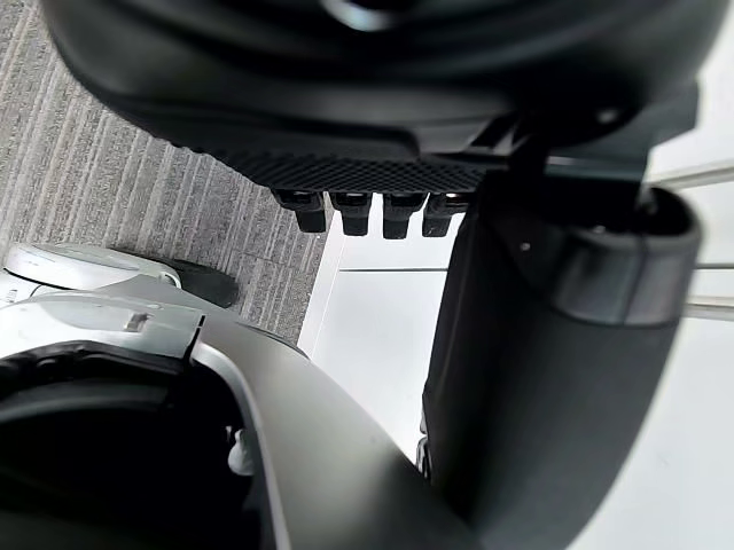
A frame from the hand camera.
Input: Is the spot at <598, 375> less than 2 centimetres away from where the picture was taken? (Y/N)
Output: N
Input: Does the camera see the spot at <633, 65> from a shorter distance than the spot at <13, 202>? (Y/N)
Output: Y
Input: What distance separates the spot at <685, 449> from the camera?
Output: 14.8 centimetres
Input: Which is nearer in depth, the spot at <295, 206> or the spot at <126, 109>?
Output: the spot at <126, 109>
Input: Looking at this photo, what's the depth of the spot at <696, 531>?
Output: 13.7 centimetres
